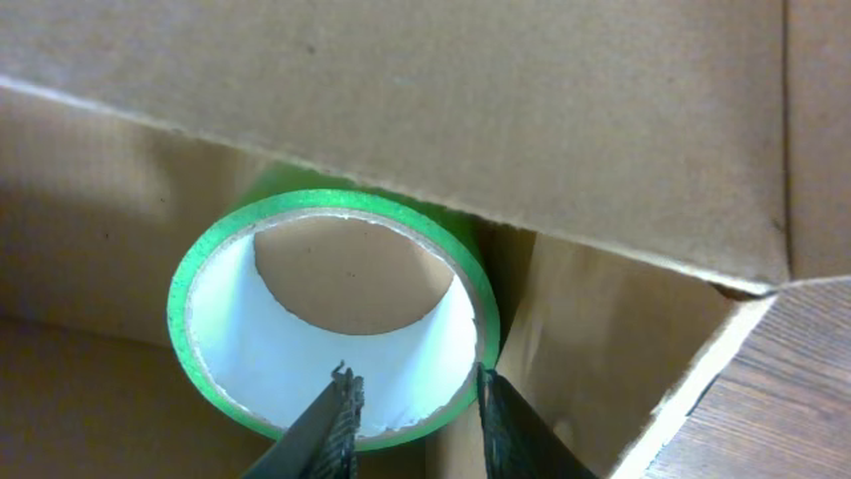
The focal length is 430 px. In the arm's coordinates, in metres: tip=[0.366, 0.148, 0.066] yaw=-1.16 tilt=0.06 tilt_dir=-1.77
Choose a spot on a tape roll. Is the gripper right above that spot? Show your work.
Tape roll: at (232, 365)
Where the gripper would land: (413, 265)
Offset right in the image ≈ -0.054 m
Offset up in the image ≈ -0.016 m
Image right, in the arm's axes = (cos(yaw), sin(yaw)) = (cos(-1.16), sin(-1.16)) = (0.399, -0.917)
Image up, in the arm's axes = (-sin(yaw), cos(yaw)) = (0.917, 0.399)
Move = offset right × image right + offset up × image up = -0.054 × (0.399, -0.917) + (-0.016) × (0.917, 0.399) = (-0.036, 0.043) m
Target = tip + move = (0.366, 0.148) + (-0.036, 0.043) = (0.330, 0.191) m
Length of the move = √((-0.036)² + 0.043²) = 0.056 m
Lined up (within 0.02 m)? 0.056 ≥ 0.02, so no
